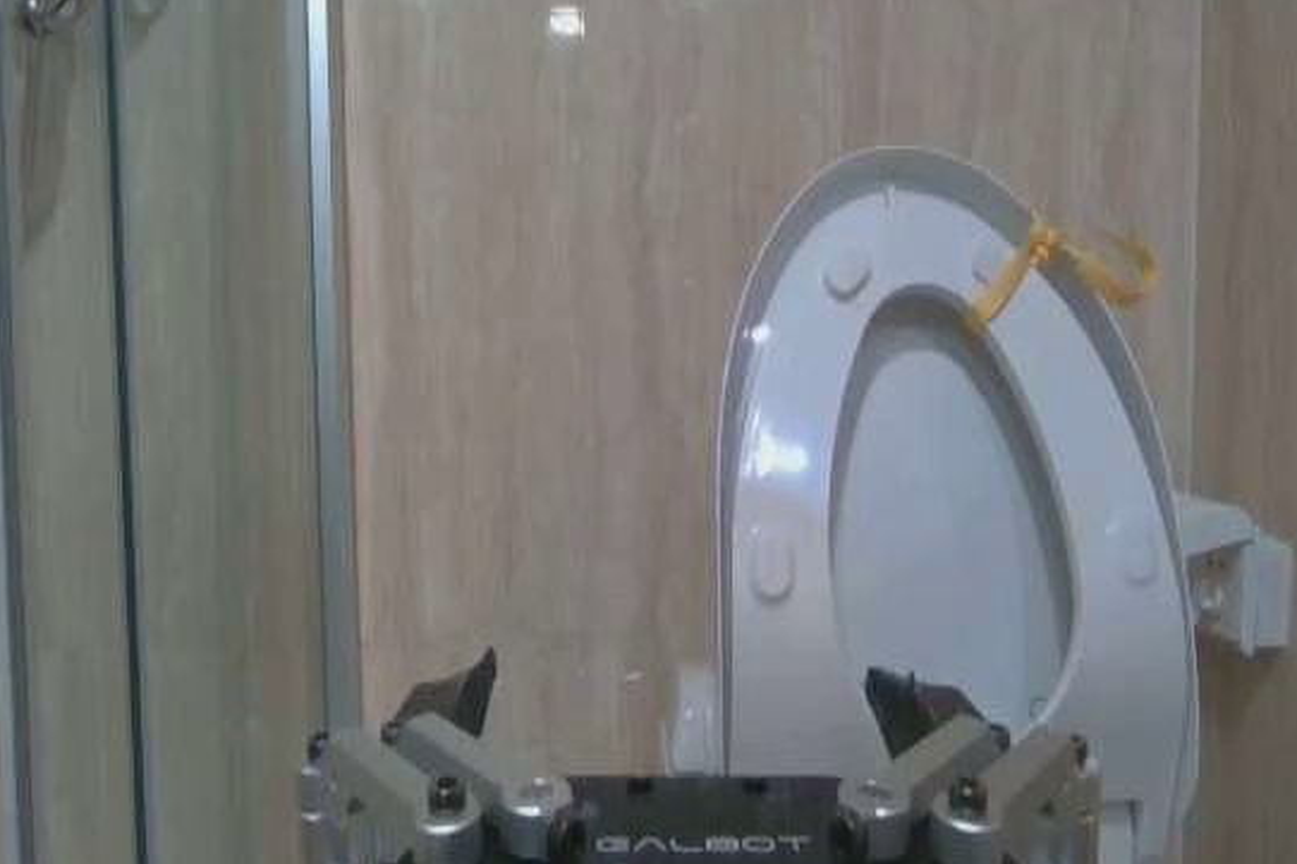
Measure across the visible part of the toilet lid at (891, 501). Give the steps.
Physical size ~ 36.9 cm
Edges: (719, 501), (1168, 501)
Apparent size = 1168 - 719 = 449 px
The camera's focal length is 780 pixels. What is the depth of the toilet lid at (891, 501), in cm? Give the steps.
Distance = focal length * physical size / apparent size = 780 * 36.9 / 449 = 64.1 cm
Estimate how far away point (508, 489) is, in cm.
95.3
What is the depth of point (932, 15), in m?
0.96
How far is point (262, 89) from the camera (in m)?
0.85
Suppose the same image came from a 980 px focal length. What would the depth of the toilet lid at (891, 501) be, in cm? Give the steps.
Distance = focal length * physical size / apparent size = 980 * 36.9 / 449 = 80.5 cm
